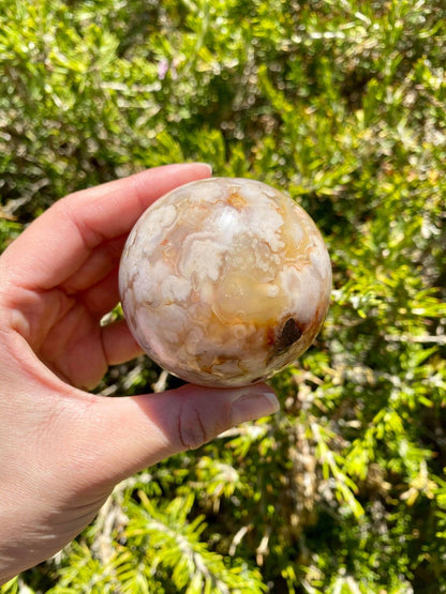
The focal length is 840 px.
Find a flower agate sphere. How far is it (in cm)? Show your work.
Pixel: (224, 280)
Edge pixels: (123, 310), (327, 253)
Size in pixels = √((327 - 123)² + (310 - 253)²) = 212 px
Physical size ≈ 7.0 cm
Depth = focal length × physical size / size in pixels = 840 × 7.0 / 212 = 27.7 cm
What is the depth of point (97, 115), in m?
0.396
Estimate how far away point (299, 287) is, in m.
0.278
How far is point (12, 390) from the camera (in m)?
0.312
